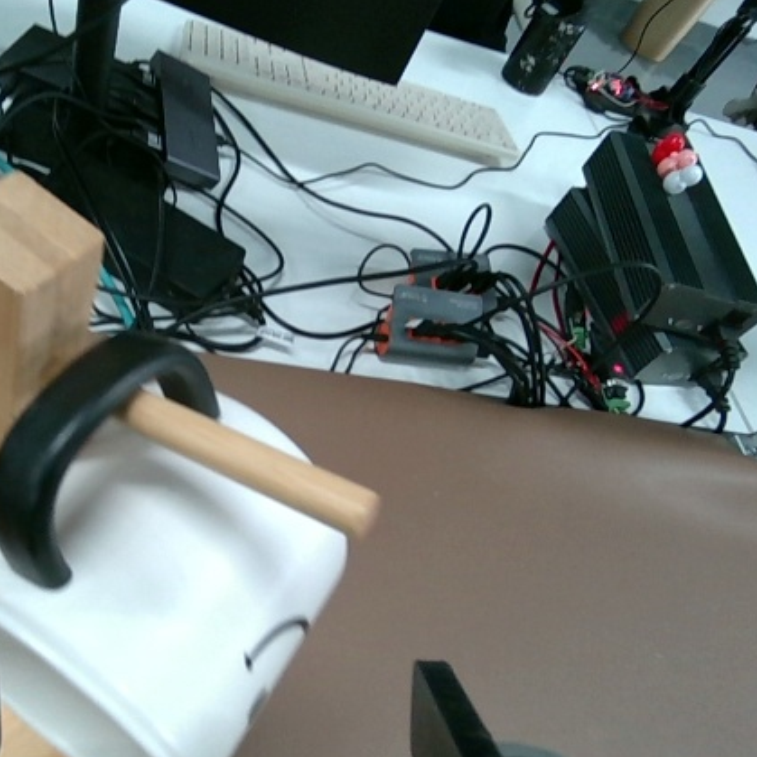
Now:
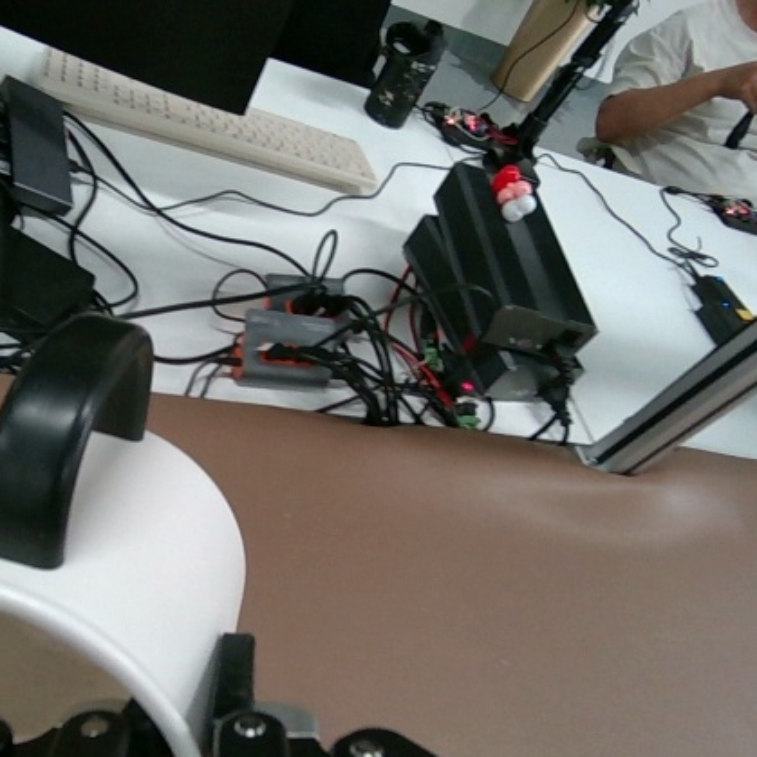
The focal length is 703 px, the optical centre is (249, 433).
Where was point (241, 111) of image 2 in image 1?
[394, 80]
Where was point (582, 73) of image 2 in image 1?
[749, 27]
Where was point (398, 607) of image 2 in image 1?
[548, 593]
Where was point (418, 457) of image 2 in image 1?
[566, 441]
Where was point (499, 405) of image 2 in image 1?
[649, 389]
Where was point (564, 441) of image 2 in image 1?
[720, 429]
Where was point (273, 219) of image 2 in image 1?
[413, 193]
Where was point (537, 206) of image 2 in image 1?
[702, 177]
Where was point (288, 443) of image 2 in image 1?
[434, 422]
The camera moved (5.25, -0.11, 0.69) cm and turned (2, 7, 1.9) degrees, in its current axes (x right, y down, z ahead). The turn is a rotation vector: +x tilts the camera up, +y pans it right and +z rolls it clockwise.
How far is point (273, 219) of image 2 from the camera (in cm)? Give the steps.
Same point in image 1: (413, 193)
Lens distortion: small
Without the rotation = (413, 193) rotated by (-2, -7, -1.9) degrees = (316, 221)
Disparity in x = 316 - 273 = 43 px
Pixels from centre = 316 - 249 = 67 px
Depth = (focal length * move right - pixels from centre * move ahead) / disparity = (703 * 5.25 - 67 * 0.69) / 43 = (3690.75 - 46.23) / 43 = 3644.52 / 43 = 84.8 cm
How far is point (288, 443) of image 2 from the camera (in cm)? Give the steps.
Same point in image 1: (434, 422)
Lens distortion: small
Without the rotation = (434, 422) rotated by (-2, -7, -1.9) degrees = (345, 442)
Disparity in x = 345 - 288 = 57 px
Pixels from centre = 345 - 249 = 96 px
Depth = (focal length * move right - pixels from centre * move ahead) / disparity = (703 * 5.25 - 96 * 0.69) / 57 = (3690.75 - 66.24) / 57 = 3624.51 / 57 = 63.6 cm
